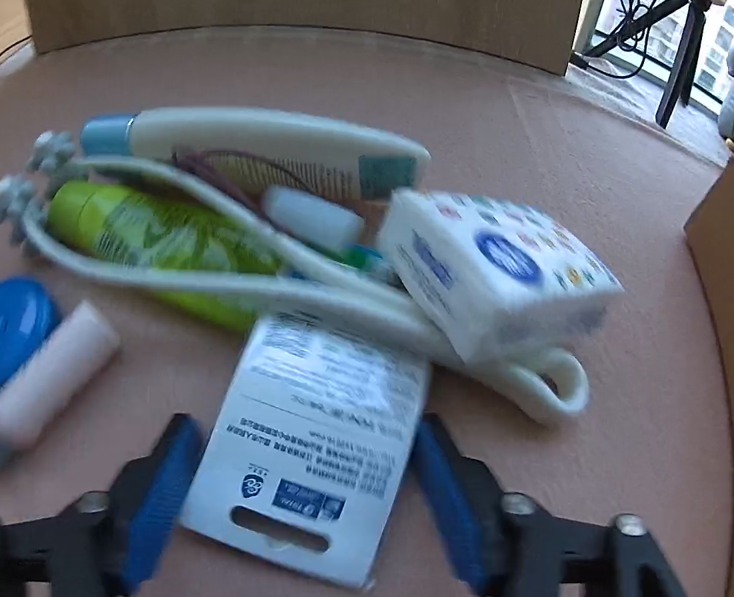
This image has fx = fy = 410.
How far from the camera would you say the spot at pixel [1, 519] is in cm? 8.2 centimeters
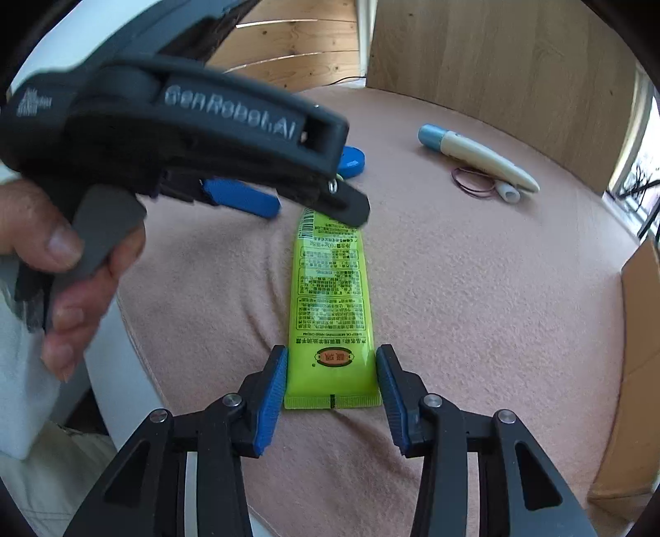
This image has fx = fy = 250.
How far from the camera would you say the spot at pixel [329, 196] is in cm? 10.0 centimeters
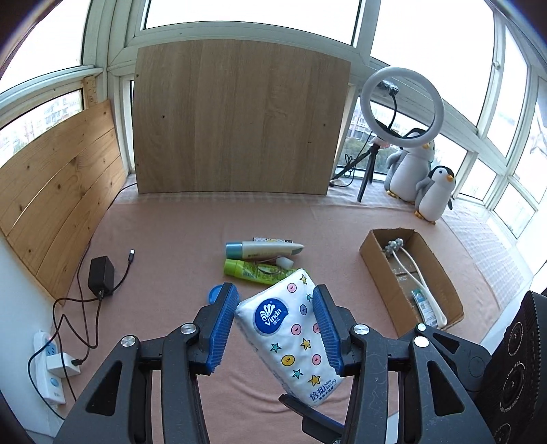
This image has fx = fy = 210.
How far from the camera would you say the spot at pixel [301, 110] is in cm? 46.7 centimeters
